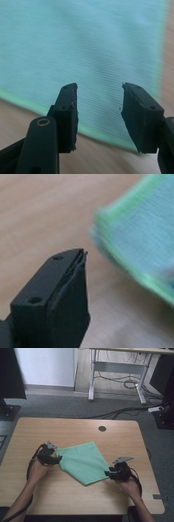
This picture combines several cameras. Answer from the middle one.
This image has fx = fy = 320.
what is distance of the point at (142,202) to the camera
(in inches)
I'd estimate 6.6 in.
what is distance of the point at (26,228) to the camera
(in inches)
I'd estimate 7.0 in.
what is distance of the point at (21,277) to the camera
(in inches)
I'd estimate 6.5 in.
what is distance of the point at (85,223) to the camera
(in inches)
I'd estimate 6.7 in.
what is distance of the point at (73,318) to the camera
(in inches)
I'd estimate 3.6 in.
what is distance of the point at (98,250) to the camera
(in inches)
I'd estimate 6.3 in.
